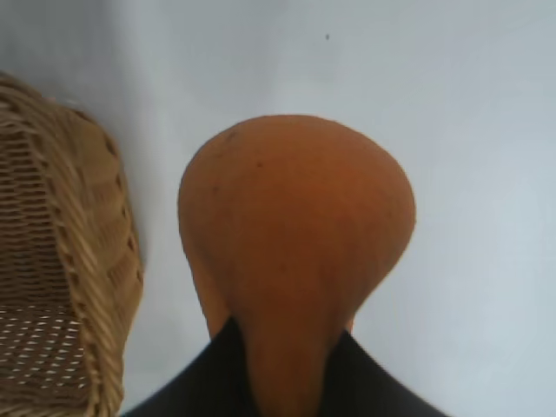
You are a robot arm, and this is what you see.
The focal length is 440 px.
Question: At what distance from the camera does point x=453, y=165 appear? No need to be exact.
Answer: 26cm

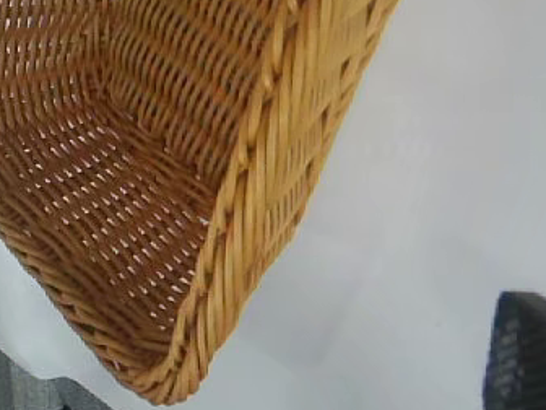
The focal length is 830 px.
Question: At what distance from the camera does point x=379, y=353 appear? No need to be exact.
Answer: 33cm

